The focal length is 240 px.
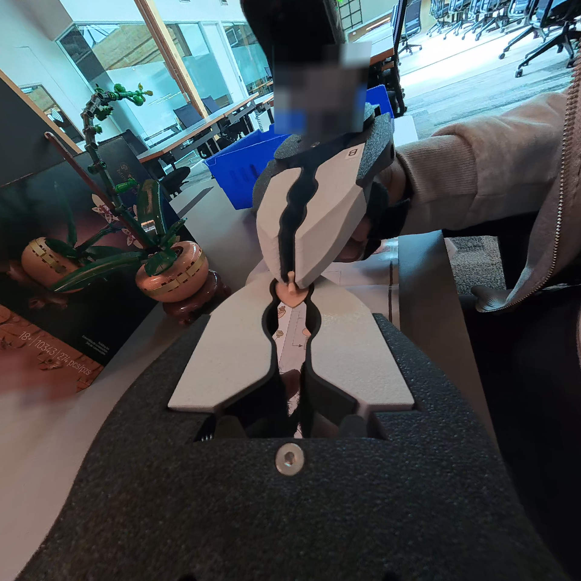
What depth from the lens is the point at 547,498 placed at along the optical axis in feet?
0.550

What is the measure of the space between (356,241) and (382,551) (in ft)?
0.541

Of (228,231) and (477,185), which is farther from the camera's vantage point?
(228,231)

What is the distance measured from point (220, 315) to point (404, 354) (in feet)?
0.219

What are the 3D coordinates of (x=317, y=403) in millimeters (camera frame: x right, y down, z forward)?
(8, 34, 73)

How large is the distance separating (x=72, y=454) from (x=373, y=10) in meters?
6.841

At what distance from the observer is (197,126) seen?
2.685 m

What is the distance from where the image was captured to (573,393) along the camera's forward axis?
0.551 feet

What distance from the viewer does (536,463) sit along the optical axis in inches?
7.03

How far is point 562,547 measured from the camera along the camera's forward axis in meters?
0.155

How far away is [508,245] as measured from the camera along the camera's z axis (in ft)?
1.050

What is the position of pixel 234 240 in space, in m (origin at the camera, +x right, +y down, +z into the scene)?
(-0.097, -0.088, 0.425)

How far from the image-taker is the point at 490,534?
40mm

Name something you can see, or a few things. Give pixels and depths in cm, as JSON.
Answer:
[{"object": "open instruction booklet", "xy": [361, 276], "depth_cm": 24.9}, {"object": "pink pot", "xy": [172, 274], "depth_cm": 25.2}, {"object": "thin peach peg", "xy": [291, 277], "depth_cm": 11.0}, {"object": "grey worktop", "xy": [220, 245], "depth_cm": 43.1}]

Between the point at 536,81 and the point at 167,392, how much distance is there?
3683 mm

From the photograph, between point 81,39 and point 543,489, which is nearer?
point 543,489

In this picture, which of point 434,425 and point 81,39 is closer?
point 434,425

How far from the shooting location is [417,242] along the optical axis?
0.257 meters
